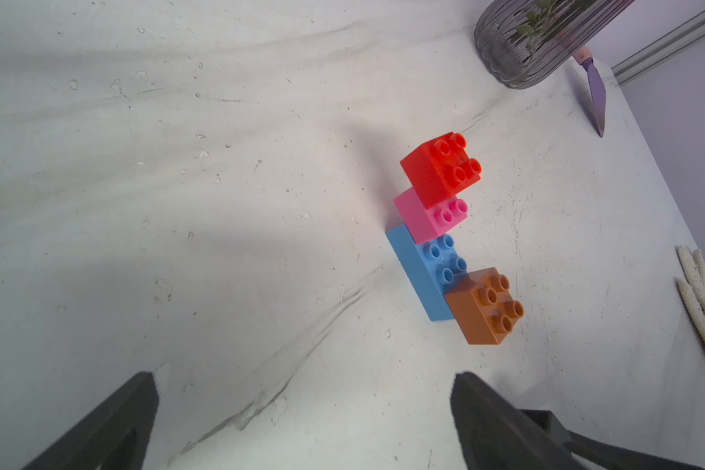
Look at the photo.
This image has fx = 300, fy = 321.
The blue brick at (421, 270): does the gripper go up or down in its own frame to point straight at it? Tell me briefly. You'd move down.
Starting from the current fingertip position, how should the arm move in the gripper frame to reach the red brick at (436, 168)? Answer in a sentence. Go 7.1 centimeters to the right, 3.7 centimeters up and 9.7 centimeters forward.
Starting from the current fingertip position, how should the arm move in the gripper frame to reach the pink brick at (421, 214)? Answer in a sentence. Go 6.7 centimeters to the right, 0.9 centimeters up and 9.9 centimeters forward.
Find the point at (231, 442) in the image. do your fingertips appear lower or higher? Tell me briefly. In the image, the fingertips appear higher than the point at (231, 442).
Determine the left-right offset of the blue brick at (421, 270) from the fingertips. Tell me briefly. It's 7.3 centimeters to the right.
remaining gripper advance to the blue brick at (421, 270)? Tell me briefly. It's 9.7 centimeters.
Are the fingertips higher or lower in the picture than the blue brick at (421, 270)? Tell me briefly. The fingertips are lower in the picture.
